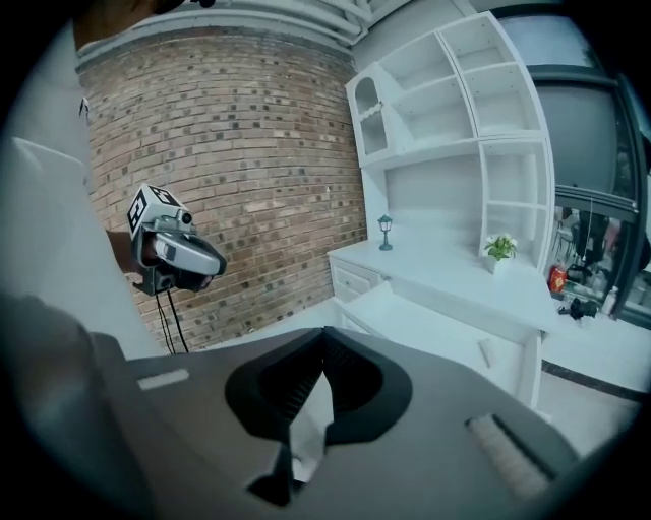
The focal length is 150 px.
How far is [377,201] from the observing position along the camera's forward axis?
107.0cm

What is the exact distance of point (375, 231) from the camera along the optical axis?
43.42 inches

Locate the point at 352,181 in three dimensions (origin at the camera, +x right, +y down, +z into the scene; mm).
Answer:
(202, -564, 1108)

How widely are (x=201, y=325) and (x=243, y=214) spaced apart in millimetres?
694

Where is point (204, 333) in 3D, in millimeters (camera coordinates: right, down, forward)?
(-729, 479, 720)

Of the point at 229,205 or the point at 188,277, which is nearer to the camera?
the point at 188,277

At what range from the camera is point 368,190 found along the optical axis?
1.01m

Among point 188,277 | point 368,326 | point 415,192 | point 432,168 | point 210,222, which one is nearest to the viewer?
point 188,277

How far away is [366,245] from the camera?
99.0 cm

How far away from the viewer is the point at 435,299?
0.47m

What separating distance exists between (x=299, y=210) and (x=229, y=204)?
0.41 meters

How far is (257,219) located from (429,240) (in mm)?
1055

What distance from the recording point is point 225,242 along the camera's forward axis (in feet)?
2.39

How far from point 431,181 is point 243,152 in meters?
1.16

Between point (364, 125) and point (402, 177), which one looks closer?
point (364, 125)

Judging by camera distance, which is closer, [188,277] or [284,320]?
[188,277]

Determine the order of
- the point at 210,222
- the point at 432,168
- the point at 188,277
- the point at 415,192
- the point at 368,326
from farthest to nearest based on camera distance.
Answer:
the point at 415,192, the point at 432,168, the point at 210,222, the point at 368,326, the point at 188,277

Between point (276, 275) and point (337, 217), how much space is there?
585 mm

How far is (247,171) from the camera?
2.344ft

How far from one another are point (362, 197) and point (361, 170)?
0.864ft

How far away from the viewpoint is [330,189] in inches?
40.05

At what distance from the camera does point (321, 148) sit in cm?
91.7

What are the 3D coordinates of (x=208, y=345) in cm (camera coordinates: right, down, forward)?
(-73.8, 57.4, 73.4)
